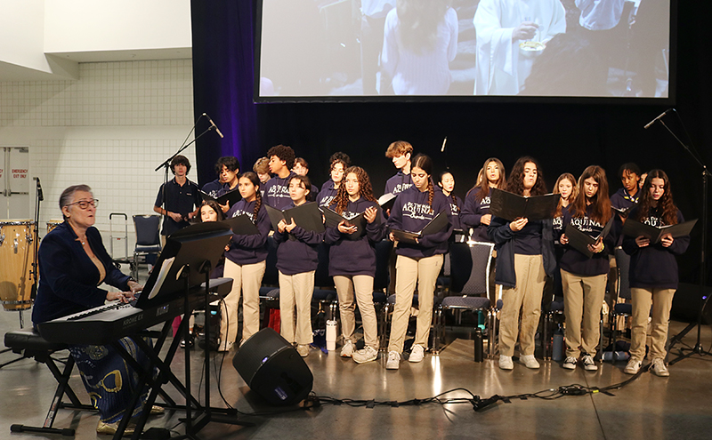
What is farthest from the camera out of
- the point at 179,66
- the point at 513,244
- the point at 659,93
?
the point at 179,66

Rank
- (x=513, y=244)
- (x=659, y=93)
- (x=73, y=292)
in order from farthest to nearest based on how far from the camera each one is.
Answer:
1. (x=659, y=93)
2. (x=513, y=244)
3. (x=73, y=292)

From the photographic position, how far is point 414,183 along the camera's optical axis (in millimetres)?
5461

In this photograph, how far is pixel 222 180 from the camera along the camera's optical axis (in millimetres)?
6184

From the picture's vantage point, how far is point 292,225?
15.4ft

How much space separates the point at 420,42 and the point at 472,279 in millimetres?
3077

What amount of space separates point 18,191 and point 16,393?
1014 cm

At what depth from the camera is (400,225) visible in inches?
188

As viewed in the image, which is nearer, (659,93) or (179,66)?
(659,93)

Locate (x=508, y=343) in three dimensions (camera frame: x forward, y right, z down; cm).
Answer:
(454, 120, 98)

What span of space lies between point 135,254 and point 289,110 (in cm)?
283

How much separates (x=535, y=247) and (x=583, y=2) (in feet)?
11.3

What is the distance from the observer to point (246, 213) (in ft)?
15.2

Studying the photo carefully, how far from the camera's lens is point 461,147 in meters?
7.29

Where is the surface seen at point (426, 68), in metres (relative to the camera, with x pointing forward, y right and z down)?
(6.72, 0.83, -1.76)

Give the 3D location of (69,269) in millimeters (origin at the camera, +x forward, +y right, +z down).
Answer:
(3230, -1605, 279)

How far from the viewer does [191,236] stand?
2754 mm

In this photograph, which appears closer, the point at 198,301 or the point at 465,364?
the point at 198,301

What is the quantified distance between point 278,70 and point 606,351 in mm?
4844

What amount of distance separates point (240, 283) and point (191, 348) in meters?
0.73

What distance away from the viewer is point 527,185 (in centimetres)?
447

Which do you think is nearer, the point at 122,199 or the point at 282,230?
the point at 282,230

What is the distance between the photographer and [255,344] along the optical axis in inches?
141
